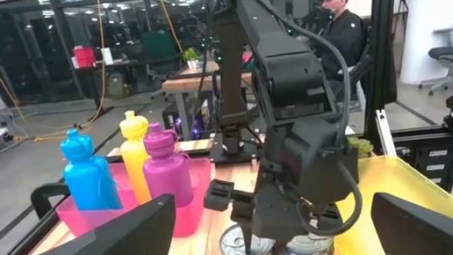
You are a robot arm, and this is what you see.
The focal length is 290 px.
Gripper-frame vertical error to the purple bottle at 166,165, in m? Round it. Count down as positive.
0.12
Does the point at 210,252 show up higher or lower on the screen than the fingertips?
lower
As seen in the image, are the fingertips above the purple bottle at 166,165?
no
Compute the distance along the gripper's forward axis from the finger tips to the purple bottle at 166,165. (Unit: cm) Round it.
33
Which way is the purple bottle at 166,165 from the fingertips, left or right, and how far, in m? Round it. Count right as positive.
-0.15
